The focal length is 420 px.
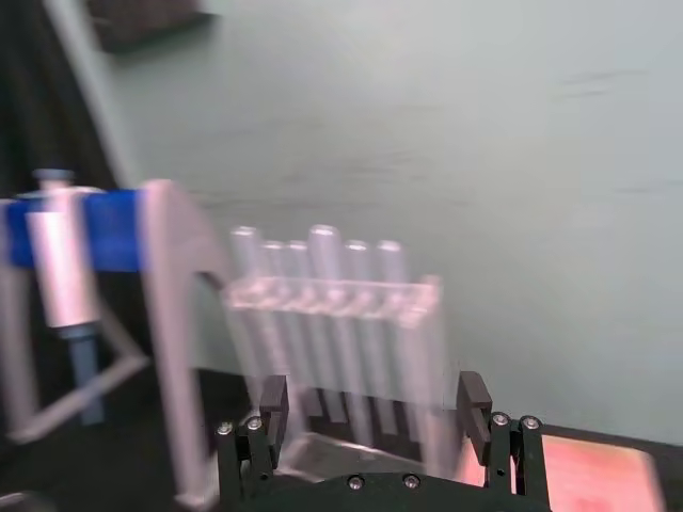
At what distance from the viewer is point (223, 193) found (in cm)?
81.2

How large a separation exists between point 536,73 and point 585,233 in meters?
0.21

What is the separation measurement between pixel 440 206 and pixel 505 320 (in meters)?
0.20

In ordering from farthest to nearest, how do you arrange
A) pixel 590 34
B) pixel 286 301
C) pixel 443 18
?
pixel 443 18
pixel 590 34
pixel 286 301

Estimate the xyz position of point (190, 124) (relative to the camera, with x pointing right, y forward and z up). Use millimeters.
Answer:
(-279, 779, 247)

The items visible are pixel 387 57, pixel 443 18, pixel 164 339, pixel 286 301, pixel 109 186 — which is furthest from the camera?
pixel 109 186

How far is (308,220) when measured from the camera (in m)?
0.75

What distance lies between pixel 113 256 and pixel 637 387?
0.70 meters

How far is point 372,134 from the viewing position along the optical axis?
0.62 meters

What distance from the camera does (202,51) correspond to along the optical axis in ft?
2.31

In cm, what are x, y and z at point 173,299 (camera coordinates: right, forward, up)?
(-13.4, 33.6, -3.4)

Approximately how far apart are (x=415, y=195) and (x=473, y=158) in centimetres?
10.0

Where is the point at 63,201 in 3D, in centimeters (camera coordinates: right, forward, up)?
(-24.2, 36.4, 4.9)

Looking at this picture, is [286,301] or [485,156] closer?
[286,301]

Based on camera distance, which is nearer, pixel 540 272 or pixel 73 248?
pixel 73 248

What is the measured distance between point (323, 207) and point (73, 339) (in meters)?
0.44

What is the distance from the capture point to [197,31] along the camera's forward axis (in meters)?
0.69

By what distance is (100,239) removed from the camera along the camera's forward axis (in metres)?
0.37

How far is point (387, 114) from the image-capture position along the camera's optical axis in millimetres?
596

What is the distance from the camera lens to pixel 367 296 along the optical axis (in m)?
0.28

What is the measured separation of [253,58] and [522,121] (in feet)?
1.37

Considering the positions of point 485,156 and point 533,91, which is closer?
point 533,91

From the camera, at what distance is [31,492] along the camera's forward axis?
425 mm
